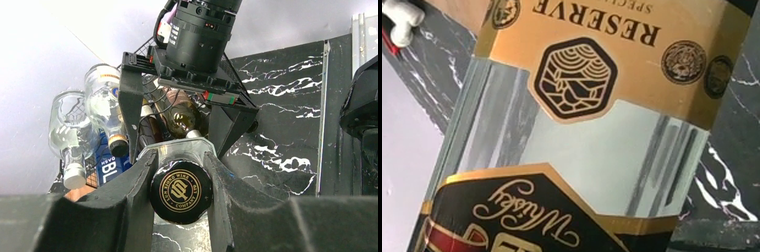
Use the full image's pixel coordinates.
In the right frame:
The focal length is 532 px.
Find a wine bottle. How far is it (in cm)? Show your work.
Pixel: (567, 198)
Endpoints: (447, 133), (677, 216)
Size in pixels = √((677 − 447)² + (216 − 133)²) = 245 px
Physical size ≈ 5.5 cm
Depth = focal length × physical size / size in pixels = 532 × 5.5 / 245 = 11.9 cm
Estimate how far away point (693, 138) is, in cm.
11.4
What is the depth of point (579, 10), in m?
0.110
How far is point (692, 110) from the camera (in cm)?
11.2
